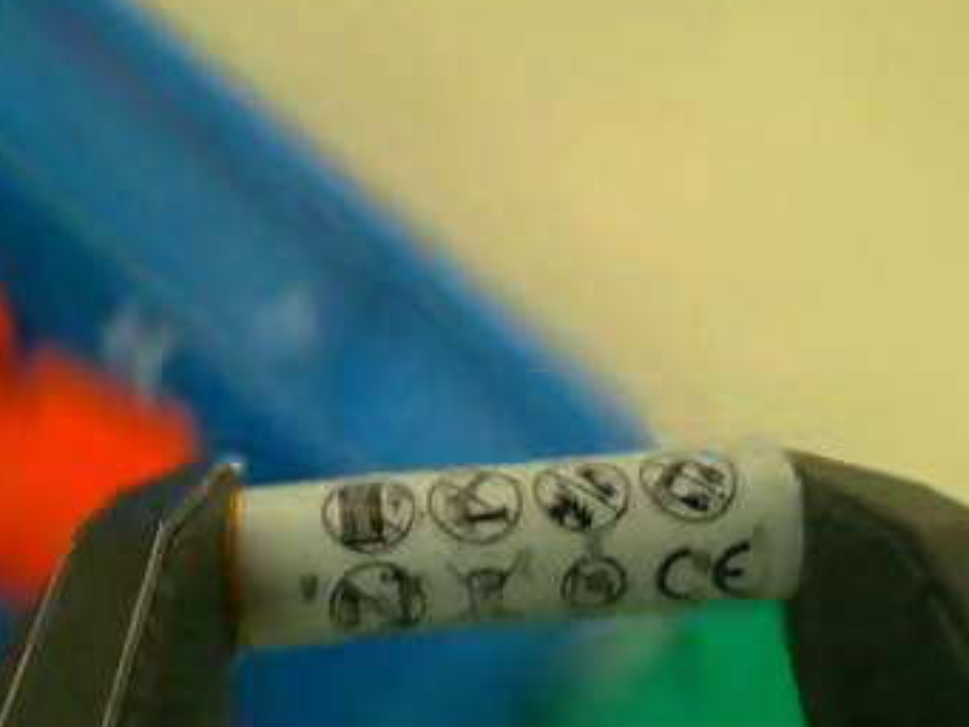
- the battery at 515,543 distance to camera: 8.9 centimeters
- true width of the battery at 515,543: 1.3 centimeters
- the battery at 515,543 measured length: 4.4 centimeters
